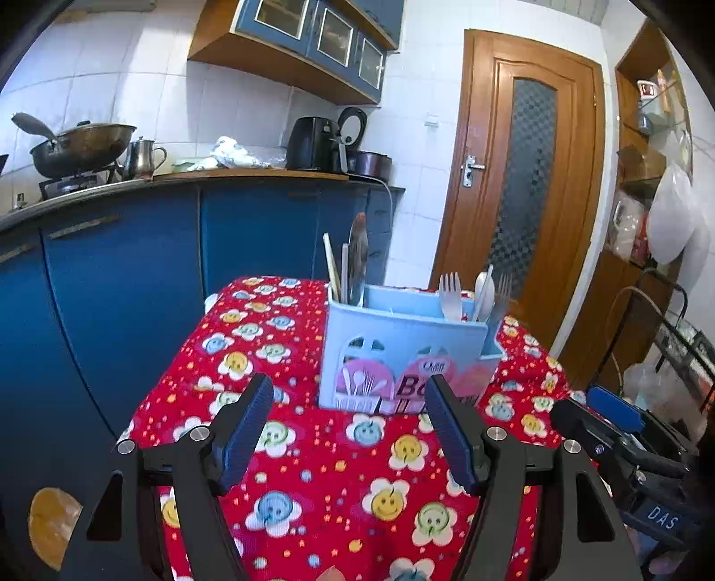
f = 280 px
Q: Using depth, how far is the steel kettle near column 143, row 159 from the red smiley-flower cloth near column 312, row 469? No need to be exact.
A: That's roughly 99 cm.
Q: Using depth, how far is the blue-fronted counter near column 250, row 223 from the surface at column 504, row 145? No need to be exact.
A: That's roughly 131 cm.
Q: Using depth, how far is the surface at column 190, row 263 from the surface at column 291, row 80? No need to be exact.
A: That's roughly 112 cm.
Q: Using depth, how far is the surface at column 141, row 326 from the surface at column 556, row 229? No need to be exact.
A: That's roughly 176 cm.
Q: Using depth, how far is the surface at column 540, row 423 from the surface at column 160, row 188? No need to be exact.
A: That's roughly 75 cm.
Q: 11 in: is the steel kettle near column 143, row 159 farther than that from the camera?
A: yes
